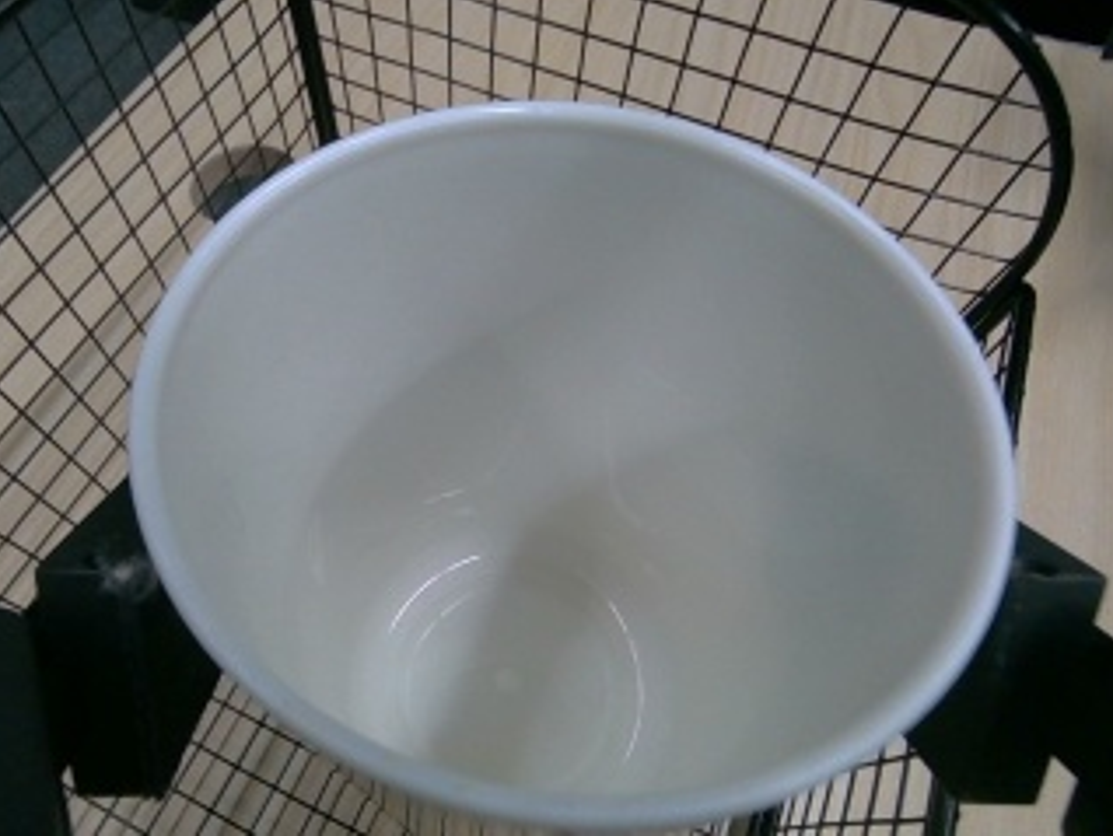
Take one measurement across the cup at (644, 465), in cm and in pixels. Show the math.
Physical size ≈ 6.3 cm
Endpoints: (131, 465), (1013, 465)
Size in the image = 1013 − 131 = 882 px
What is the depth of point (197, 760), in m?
0.227
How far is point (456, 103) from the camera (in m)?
0.365
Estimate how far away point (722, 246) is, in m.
0.073
